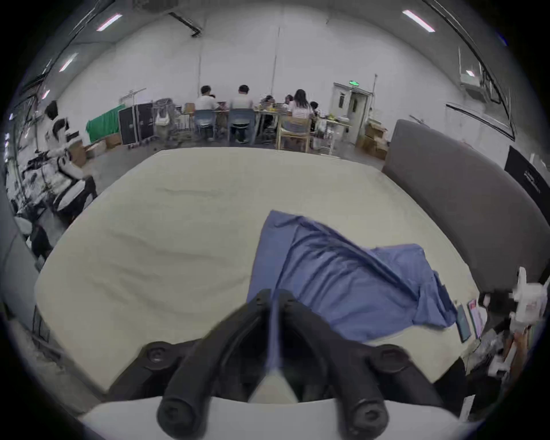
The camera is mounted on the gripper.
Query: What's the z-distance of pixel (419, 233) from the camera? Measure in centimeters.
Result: 56.8 centimeters
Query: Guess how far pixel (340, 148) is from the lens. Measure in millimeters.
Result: 4383 millimeters
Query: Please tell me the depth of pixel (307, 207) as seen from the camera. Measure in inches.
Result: 24.5 inches
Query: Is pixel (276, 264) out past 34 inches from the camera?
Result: no
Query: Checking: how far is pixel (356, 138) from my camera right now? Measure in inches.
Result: 209.8 inches
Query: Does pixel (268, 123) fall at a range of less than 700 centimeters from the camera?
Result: yes
